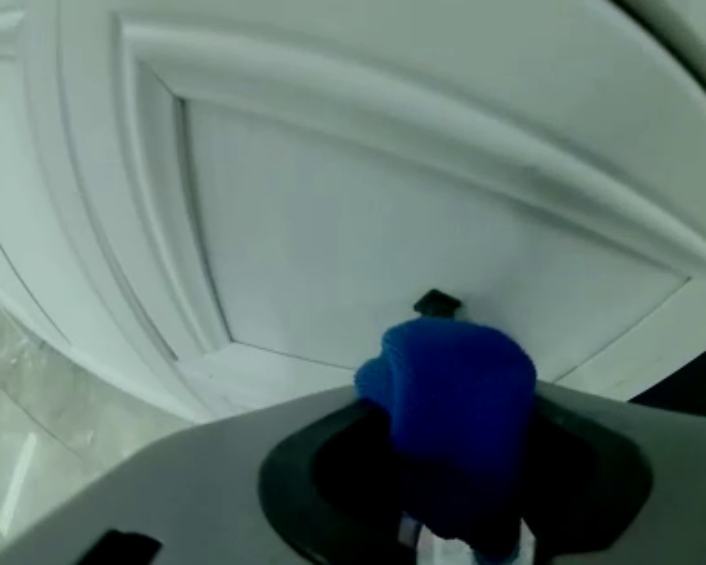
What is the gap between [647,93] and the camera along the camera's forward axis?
0.025m

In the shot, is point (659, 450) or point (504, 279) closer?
point (659, 450)

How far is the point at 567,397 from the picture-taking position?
0.070 m

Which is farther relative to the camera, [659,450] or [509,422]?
[509,422]

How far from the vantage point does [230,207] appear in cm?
7.9

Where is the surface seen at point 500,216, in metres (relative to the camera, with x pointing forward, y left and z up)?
(0.064, -0.039, 0.017)

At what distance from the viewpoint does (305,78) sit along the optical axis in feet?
0.152

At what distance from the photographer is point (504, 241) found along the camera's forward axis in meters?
0.070

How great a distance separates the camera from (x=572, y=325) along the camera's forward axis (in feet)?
0.300

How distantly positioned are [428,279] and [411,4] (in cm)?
7.6

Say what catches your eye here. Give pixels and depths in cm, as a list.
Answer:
- blue cloth [449, 395]: 7.1 cm
- small dark knob [437, 301]: 9.6 cm

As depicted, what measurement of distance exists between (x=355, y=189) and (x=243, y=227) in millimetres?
39

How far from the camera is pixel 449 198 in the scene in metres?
0.063

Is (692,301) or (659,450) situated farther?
(692,301)

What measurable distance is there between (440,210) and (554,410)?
0.070 metres

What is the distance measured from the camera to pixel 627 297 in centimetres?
7.3

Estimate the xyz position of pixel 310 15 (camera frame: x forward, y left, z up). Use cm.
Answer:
(3.7, 1.1, 4.6)

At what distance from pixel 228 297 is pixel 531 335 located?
0.428 ft
